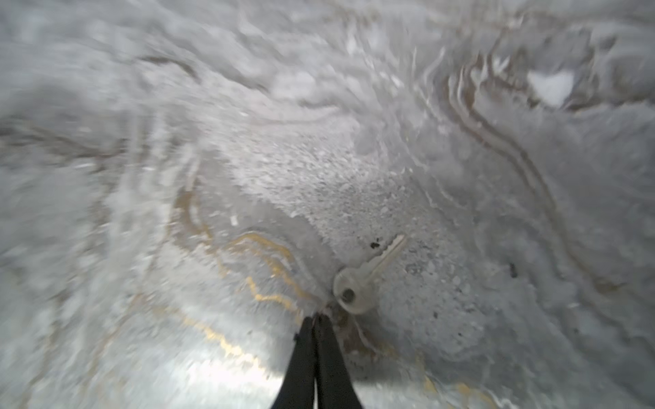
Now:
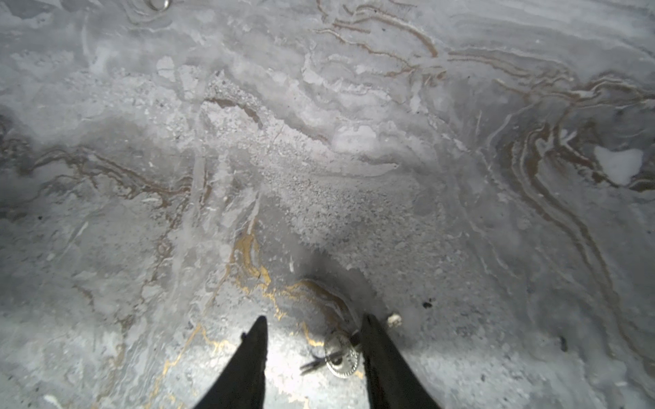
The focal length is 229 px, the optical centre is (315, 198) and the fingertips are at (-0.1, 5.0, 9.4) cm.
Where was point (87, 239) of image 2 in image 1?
[18, 213]
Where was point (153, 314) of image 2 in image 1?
[90, 285]
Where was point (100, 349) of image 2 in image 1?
[33, 329]
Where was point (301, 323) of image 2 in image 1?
[247, 278]
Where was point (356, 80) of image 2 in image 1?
[292, 28]
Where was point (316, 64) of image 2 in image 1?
[252, 16]
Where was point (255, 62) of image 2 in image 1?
[190, 18]
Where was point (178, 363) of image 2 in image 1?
[117, 335]
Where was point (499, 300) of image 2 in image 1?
[446, 233]
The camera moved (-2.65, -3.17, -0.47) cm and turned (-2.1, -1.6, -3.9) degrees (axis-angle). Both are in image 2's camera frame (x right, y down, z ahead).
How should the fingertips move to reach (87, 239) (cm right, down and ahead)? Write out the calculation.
Match in image 1: (18, 213)
Lens distortion: small
Corrected for the turn = (18, 213) rotated by (2.1, 1.6, 3.9) degrees = (35, 185)
Parallax in y = 185 - 239 = -54 px
Pixels from centre = 185 - 198 = -13 px
Depth = (focal length * move down - pixels from centre * move ahead) / parallax = (229 * (-3.17) - (-13) * (-0.47)) / (-54) = (-725.93 - 6.11) / (-54) = -732.04 / (-54) = 13.6 cm
Right of the camera = (x - centre x) * depth / focal length = (87 - 315) * 13.6 / 229 = -13.5 cm
Down from the camera = (y - centre y) * depth / focal length = (239 - 198) * 13.6 / 229 = 2.4 cm
Offset = (right, down, depth) - fingertips = (-13.5, 2.4, 13.6) - (-0.1, 5.0, 9.4) = (-13.4, -2.6, 4.2) cm
If I closed now, would that point be between the fingertips? no
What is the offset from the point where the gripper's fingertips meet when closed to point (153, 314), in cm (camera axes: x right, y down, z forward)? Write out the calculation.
Match in image 1: (90, 285)
Lens distortion: small
Corrected for the turn = (90, 285) rotated by (2.1, 1.6, 3.9) degrees = (100, 259)
Parallax in y = 259 - 314 = -55 px
Pixels from centre = 259 - 198 = 61 px
Depth = (focal length * move down - pixels from centre * move ahead) / parallax = (229 * (-3.17) - 61 * (-0.47)) / (-55) = (-725.93 - (-28.67)) / (-55) = -697.26 / (-55) = 12.7 cm
Right of the camera ~ -9.0 cm
Down from the camera ~ 6.0 cm
Offset = (right, down, depth) - fingertips = (-9.0, 6.0, 12.7) - (-0.1, 5.0, 9.4) = (-8.9, 1.0, 3.3) cm
If I closed now, would that point be between the fingertips? no
